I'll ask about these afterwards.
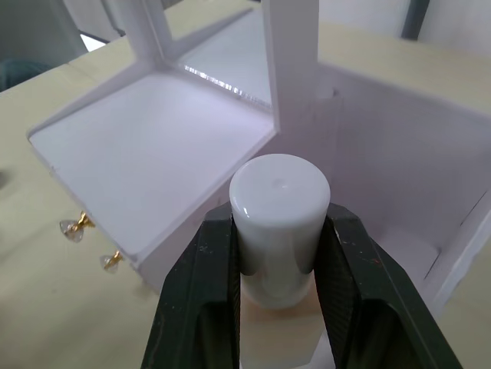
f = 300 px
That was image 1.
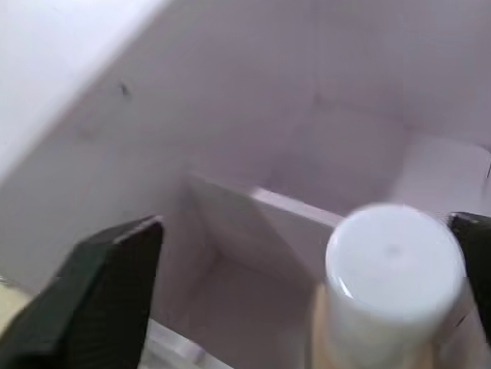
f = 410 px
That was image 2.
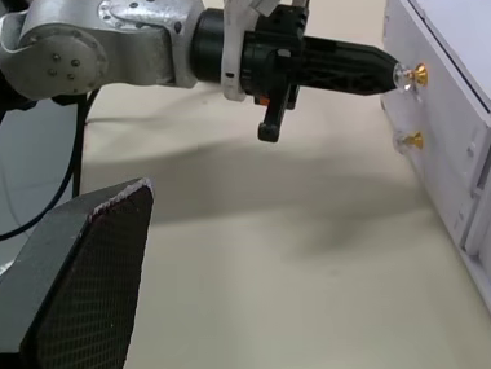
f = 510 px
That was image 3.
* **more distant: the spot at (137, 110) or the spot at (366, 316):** the spot at (137, 110)
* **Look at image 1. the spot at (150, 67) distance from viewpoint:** 275 millimeters
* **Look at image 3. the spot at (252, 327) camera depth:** 315 millimeters
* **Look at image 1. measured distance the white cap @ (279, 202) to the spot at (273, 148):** 126 millimeters
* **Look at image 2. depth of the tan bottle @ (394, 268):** 79 millimeters
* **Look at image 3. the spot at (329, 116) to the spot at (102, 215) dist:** 360 millimeters
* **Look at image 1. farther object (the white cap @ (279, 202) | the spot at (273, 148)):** the spot at (273, 148)
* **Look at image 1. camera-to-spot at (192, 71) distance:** 254 millimeters
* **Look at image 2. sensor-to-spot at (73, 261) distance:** 72 millimeters
